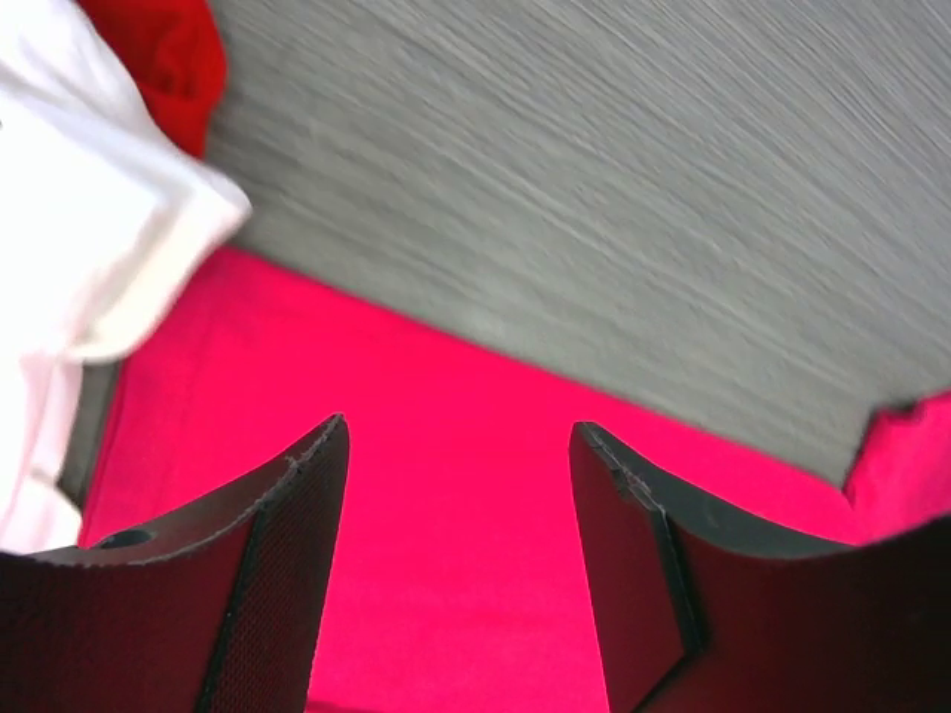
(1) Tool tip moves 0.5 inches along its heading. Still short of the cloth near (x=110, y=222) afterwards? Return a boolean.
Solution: True
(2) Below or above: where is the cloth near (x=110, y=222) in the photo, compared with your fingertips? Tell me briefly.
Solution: In the photo, the cloth near (x=110, y=222) is above the fingertips.
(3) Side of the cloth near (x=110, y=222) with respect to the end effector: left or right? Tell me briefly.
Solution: Left, that's it.
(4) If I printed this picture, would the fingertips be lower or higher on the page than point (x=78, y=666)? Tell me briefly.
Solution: In the picture, the fingertips appear higher than point (x=78, y=666).
